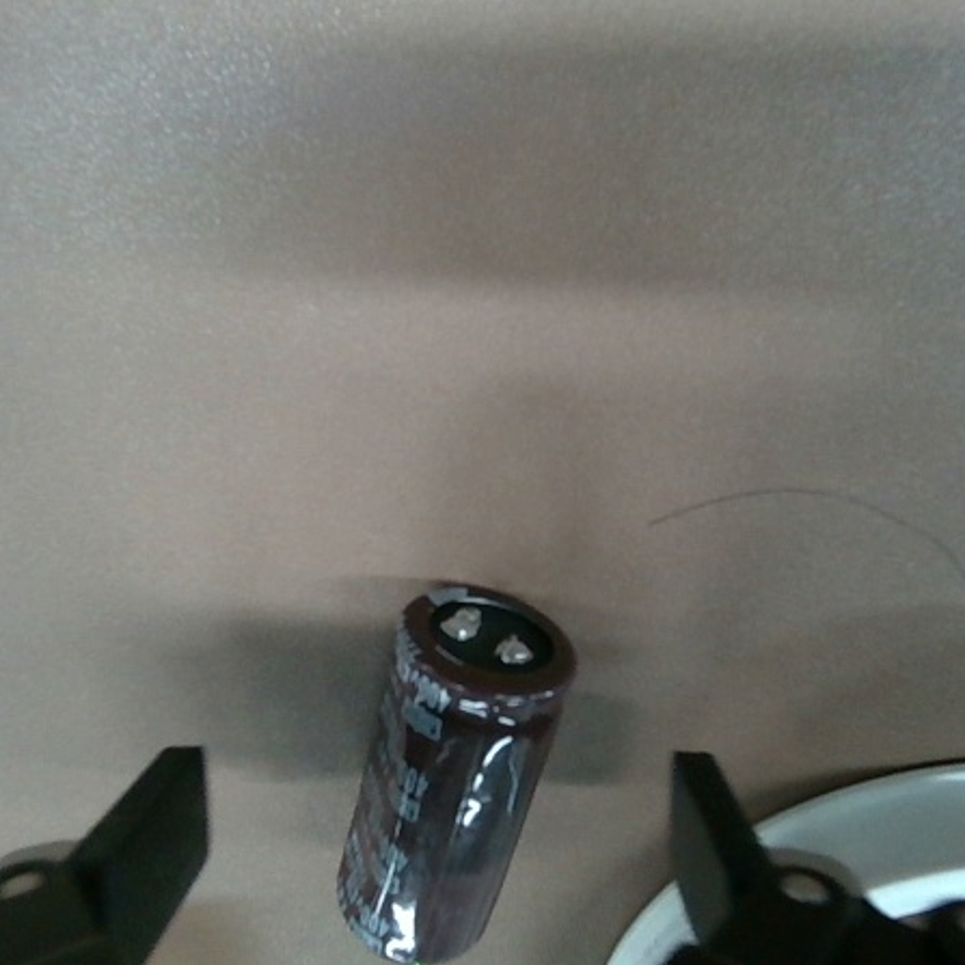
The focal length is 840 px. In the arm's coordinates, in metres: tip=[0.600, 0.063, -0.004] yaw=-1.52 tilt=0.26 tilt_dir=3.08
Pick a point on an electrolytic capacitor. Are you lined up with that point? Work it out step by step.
Electrolytic capacitor: at (465, 791)
Going straight down, the gripper lands at: (437, 800)
Error right in the image ≈ 0.007 m
Error up in the image ≈ 0.024 m
Image right, in the arm's axes = (cos(yaw), sin(yaw)) = (cos(-1.52), sin(-1.52)) = (0.051, -0.999)
Image up, in the arm's axes = (-sin(yaw), cos(yaw)) = (0.999, 0.051)
Move = error right · image right + error up · image up = 0.007 · (0.051, -0.999) + 0.024 · (0.999, 0.051) = (0.024, -0.006) m
Target = tip + move = (0.600, 0.063) + (0.024, -0.006) = (0.624, 0.057) m
Length of the move = √(0.024² + (-0.006)²) = 0.025 m
Lined up (within 0.02 m)? 0.025 ≥ 0.02, so no
